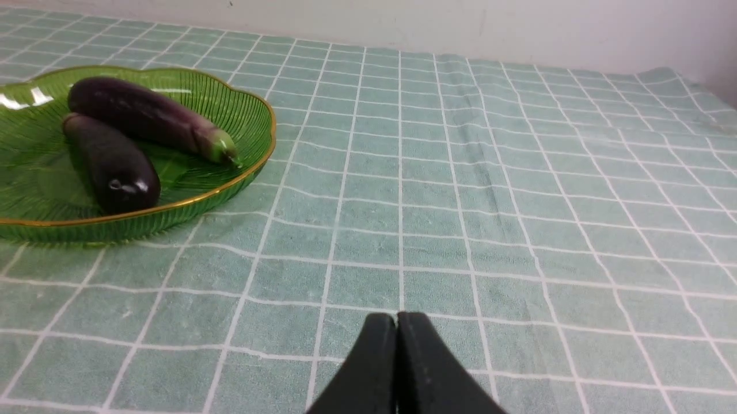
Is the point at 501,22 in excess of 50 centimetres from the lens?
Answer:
yes
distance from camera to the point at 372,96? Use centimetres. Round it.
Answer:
approximately 60 centimetres
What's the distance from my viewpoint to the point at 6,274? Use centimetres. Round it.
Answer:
approximately 31 centimetres
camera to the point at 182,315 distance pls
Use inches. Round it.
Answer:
approximately 12 inches
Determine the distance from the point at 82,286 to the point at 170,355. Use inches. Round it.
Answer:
approximately 3 inches
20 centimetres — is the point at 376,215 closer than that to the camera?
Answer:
no
